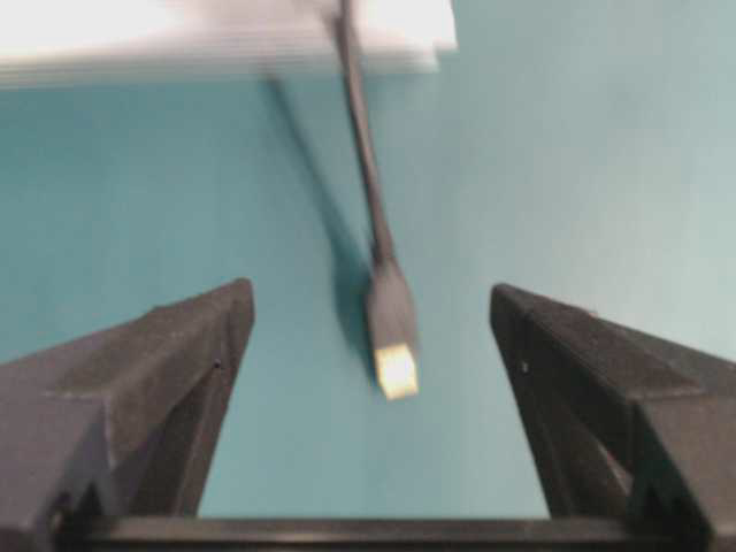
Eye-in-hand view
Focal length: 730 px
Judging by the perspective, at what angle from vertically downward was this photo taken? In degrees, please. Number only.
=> 13
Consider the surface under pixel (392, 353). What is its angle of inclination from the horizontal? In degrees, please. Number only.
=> 17
